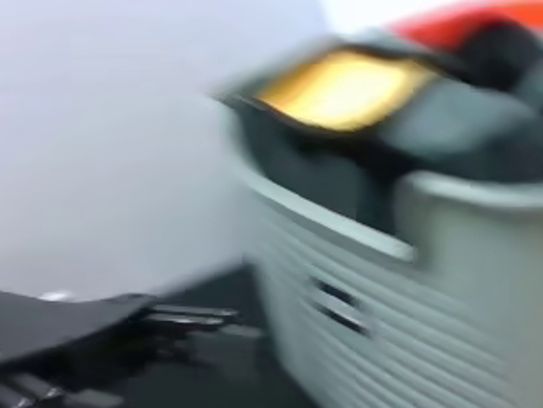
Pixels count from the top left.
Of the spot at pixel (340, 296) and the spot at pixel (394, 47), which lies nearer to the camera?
the spot at pixel (340, 296)
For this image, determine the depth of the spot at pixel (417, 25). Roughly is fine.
about 0.73 m
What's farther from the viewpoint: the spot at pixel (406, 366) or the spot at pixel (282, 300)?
the spot at pixel (282, 300)
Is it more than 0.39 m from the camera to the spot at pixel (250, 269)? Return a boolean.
true
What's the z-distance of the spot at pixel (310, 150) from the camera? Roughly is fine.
about 0.57 m
